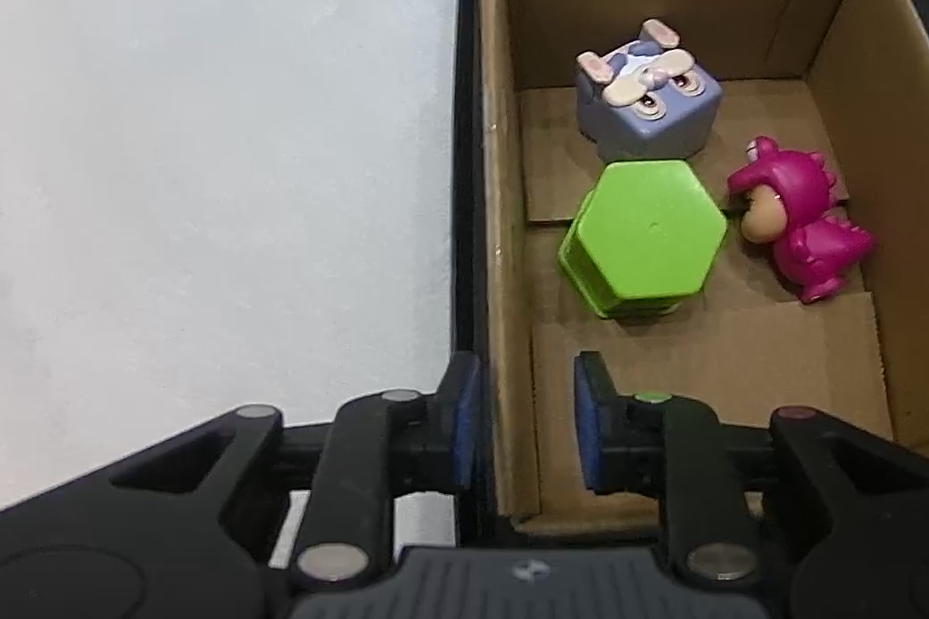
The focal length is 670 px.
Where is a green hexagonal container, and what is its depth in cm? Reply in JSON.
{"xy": [637, 248], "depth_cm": 20.3}
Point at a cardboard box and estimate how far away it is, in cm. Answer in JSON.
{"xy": [928, 186], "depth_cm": 19.2}
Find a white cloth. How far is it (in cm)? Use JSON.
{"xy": [222, 61], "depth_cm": 31.8}
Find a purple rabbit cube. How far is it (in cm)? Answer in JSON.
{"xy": [648, 101], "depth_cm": 23.6}
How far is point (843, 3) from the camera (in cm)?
23.8
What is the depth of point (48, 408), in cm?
23.3
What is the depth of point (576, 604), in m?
0.054
